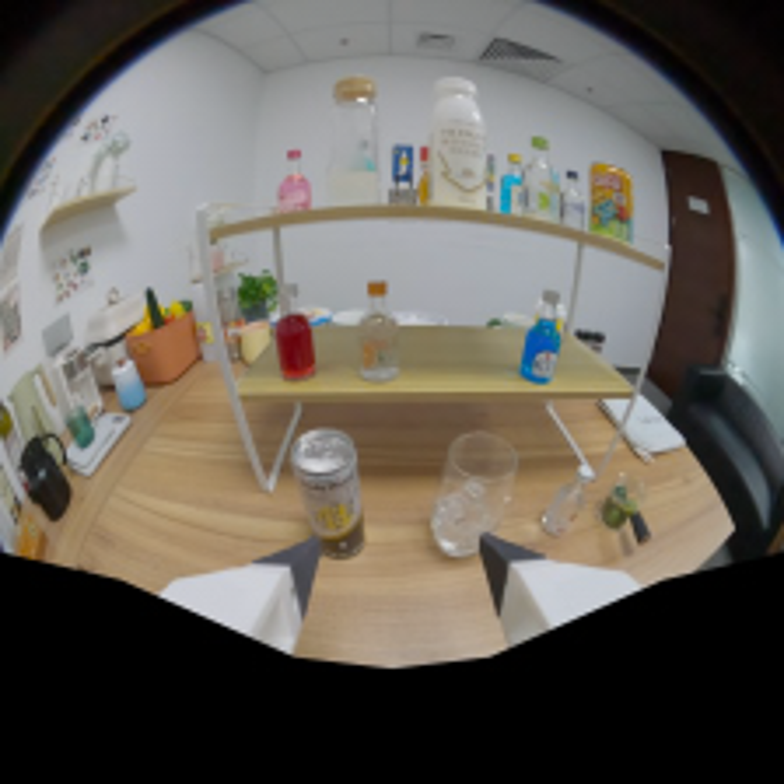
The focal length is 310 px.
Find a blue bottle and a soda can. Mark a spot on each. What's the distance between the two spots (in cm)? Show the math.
Blue bottle: pixel (540, 341), depth ~ 28.4 cm
Soda can: pixel (327, 491), depth ~ 23.3 cm
Gap across the image ~ 24.3 cm
Depth gap = 28.4 - 23.3 = 5.1 cm
Distance = sqrt(gap across the image**2 + depth gap**2) = sqrt(24.3**2 + 5.1**2) = 24.8 cm
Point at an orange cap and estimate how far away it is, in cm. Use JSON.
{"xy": [376, 288], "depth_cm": 26.8}
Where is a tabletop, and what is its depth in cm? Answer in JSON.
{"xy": [176, 509], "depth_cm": 32.6}
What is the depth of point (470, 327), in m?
0.46
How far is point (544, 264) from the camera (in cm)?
188.2
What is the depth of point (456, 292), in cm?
202.0
